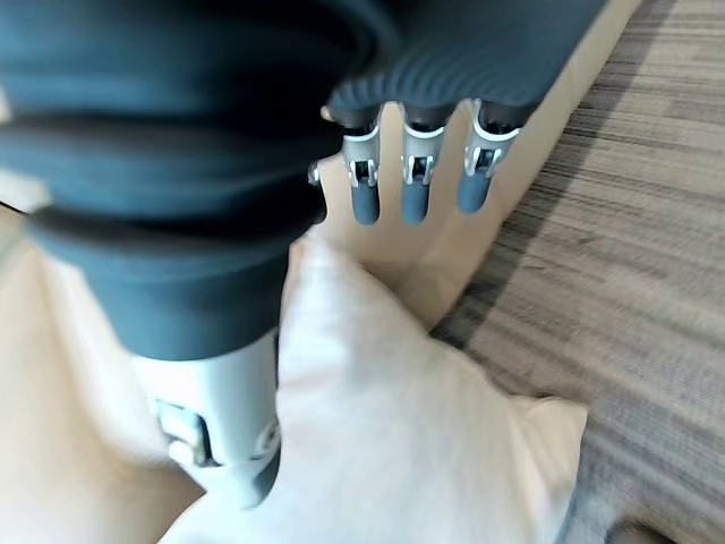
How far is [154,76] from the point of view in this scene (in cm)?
4.2

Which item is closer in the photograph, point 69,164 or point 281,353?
point 69,164

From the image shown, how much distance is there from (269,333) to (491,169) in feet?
0.419

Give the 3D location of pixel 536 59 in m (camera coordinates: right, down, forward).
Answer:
(0.037, -0.045, 0.070)

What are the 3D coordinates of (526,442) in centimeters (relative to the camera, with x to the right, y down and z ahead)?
(17.5, 15.0, 35.3)

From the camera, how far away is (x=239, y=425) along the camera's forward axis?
0.082 metres

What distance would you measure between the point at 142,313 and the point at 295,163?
0.122 feet

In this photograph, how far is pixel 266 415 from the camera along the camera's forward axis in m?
0.087

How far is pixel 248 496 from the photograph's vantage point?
98 millimetres

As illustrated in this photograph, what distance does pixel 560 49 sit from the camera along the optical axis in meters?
0.069

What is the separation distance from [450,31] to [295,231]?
43 millimetres

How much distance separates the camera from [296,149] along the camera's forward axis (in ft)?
0.189

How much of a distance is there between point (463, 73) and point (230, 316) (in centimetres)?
6.5

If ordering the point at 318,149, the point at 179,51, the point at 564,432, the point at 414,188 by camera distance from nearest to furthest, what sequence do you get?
the point at 179,51, the point at 318,149, the point at 414,188, the point at 564,432

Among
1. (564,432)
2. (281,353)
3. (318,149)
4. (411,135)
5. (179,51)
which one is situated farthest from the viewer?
(564,432)

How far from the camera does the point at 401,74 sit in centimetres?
6.9

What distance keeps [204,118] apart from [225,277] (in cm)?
2.6

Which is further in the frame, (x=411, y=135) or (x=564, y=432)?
(x=564, y=432)

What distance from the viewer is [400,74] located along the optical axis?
0.225 ft

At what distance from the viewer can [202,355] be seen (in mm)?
70

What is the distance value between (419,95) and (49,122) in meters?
0.065

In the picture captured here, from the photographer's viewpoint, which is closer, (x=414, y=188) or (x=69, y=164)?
(x=69, y=164)

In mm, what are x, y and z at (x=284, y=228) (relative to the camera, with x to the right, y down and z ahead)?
(-11, -11, 66)
